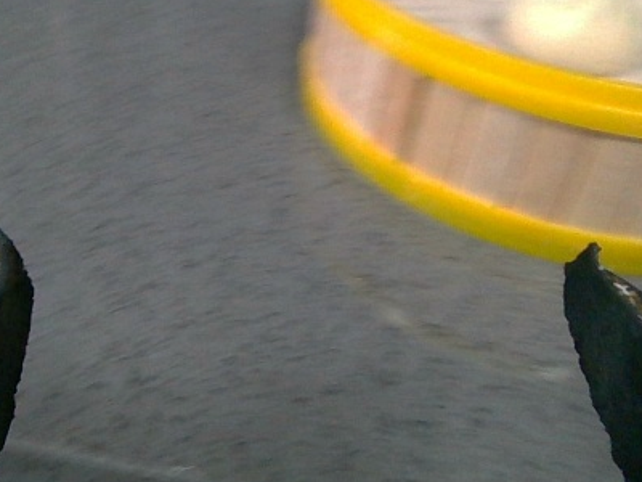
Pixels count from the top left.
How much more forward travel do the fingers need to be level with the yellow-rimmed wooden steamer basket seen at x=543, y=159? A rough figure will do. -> About 4 in.
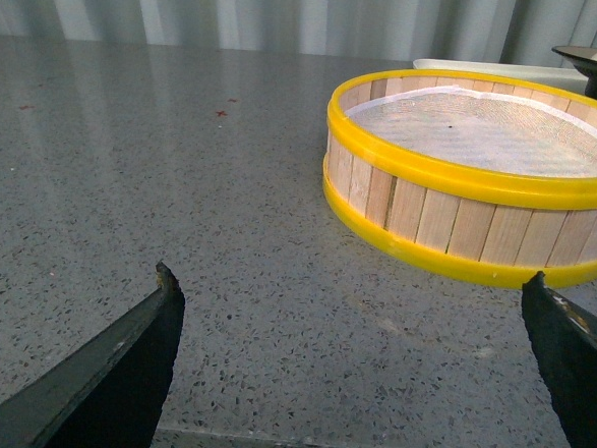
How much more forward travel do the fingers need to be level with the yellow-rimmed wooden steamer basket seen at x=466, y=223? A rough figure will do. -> About 4 in.
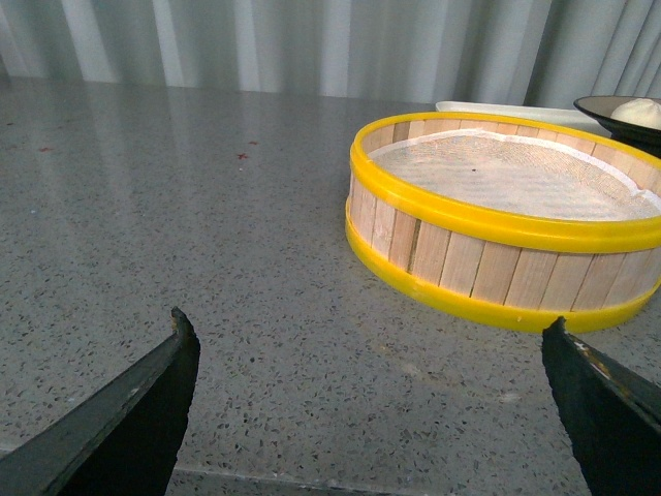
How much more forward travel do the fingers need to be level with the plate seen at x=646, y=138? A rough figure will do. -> About 12 in.
